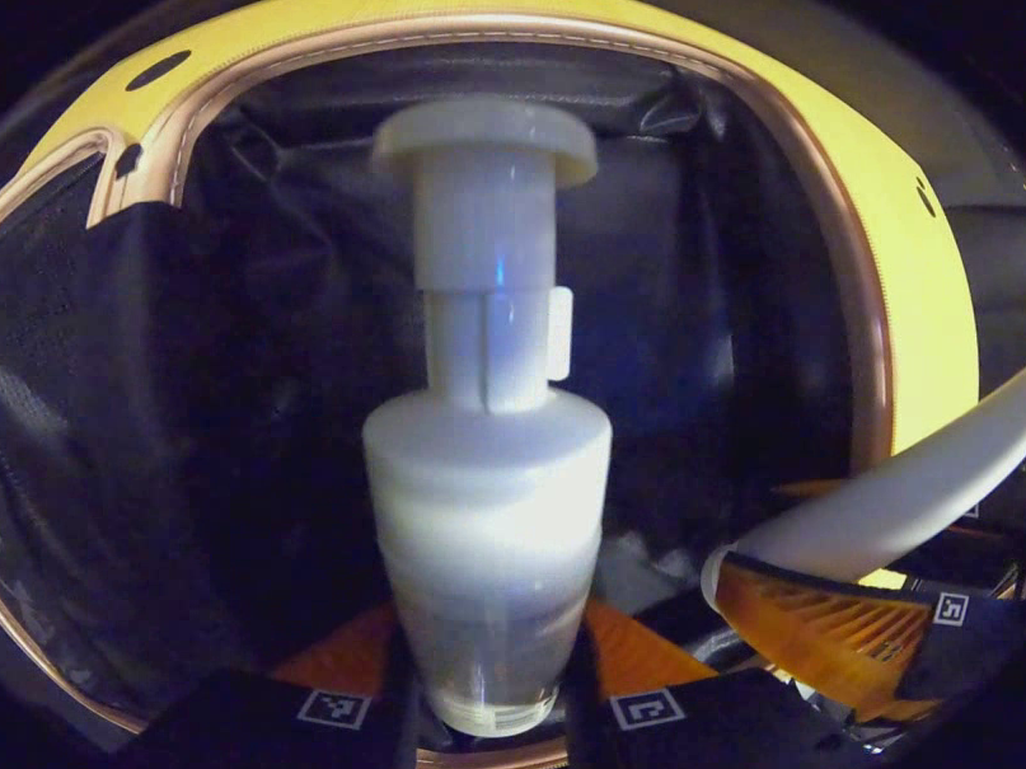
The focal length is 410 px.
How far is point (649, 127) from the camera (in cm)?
13.2
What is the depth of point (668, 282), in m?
0.160
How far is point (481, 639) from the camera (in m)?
0.079
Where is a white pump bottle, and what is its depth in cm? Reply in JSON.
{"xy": [488, 497], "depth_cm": 6.6}
